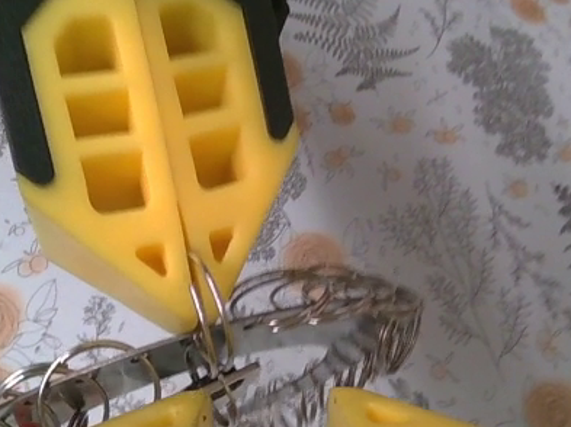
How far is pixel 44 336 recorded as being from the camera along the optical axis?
31.3 centimetres

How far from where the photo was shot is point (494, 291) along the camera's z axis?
0.38 m

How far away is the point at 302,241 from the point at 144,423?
0.945 ft

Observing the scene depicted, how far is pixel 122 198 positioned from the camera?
10.5 centimetres

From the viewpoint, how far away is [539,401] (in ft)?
1.15

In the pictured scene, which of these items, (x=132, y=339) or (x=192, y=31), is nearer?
(x=192, y=31)

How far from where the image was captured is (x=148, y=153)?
0.10m

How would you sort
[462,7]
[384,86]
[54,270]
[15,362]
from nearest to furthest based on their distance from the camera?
[15,362]
[54,270]
[384,86]
[462,7]

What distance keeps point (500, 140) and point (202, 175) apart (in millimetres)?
366

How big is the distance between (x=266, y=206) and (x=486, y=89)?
385 mm

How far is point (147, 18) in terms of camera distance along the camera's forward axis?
0.10 metres

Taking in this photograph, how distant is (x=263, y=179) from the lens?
106 mm

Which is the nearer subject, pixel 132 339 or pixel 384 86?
pixel 132 339

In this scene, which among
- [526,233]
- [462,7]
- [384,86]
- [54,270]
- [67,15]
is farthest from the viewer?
[462,7]

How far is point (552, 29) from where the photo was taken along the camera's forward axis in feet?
1.59

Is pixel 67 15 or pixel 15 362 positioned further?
pixel 15 362

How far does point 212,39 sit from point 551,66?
1.439ft

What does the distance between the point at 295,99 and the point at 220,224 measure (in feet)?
1.05

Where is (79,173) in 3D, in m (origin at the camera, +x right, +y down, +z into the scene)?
(-0.034, -0.007, 0.093)

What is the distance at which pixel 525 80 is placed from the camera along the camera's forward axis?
1.495 ft

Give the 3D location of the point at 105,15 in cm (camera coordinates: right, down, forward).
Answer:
(-3.1, -3.4, 9.5)

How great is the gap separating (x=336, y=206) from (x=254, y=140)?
0.28m

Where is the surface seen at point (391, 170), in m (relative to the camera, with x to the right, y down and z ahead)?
(0.074, -0.030, 0.399)
